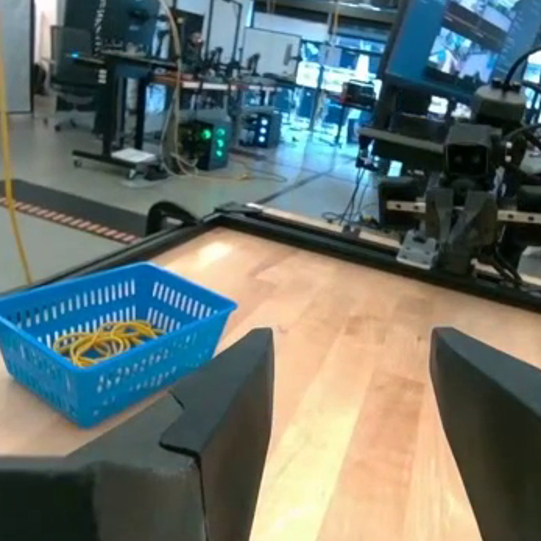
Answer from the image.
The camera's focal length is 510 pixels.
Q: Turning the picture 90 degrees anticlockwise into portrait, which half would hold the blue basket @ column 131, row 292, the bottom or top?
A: bottom
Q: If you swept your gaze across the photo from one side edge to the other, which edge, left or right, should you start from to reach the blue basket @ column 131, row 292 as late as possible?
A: right
